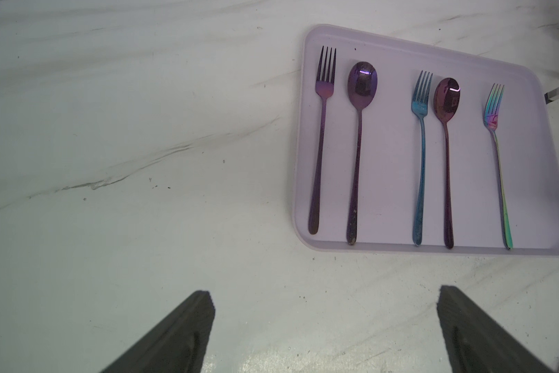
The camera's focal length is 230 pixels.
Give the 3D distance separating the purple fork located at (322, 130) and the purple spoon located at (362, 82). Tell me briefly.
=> They're about 0.077 m apart.
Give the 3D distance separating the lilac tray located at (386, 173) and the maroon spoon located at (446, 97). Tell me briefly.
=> They're about 0.132 m apart.
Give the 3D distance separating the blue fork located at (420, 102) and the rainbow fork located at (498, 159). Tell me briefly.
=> They're about 0.134 m apart.
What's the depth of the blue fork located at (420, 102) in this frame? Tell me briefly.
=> About 0.318 m from the camera.
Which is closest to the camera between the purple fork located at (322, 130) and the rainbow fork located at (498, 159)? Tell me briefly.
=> The nearer one is the purple fork.
